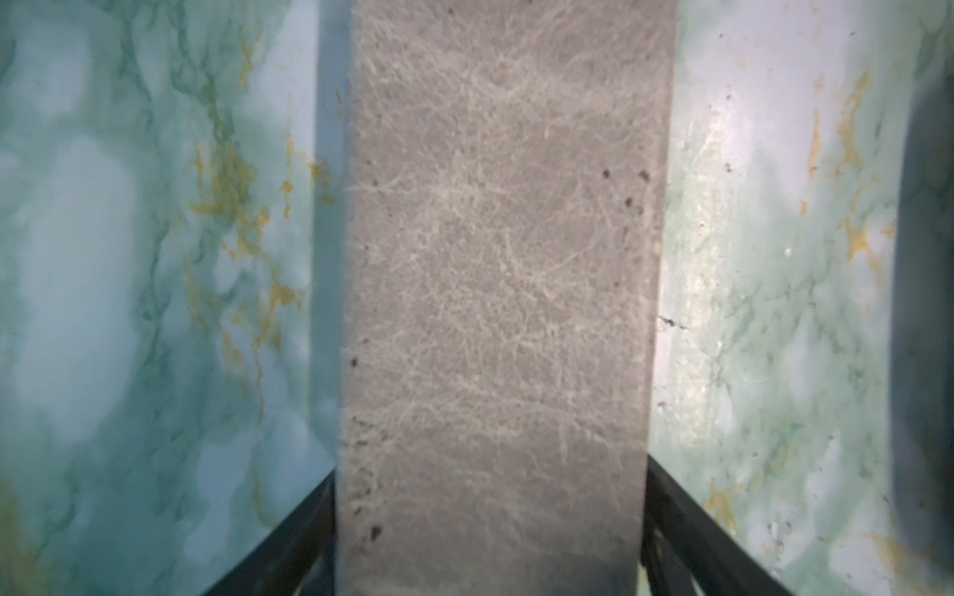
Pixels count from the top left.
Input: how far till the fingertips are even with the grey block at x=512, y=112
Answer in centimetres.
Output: 0.6 cm
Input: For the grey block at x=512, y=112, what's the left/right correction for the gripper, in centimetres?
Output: Right by 0.3 cm
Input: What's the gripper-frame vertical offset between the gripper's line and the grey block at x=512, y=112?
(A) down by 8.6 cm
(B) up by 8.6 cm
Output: (B) up by 8.6 cm
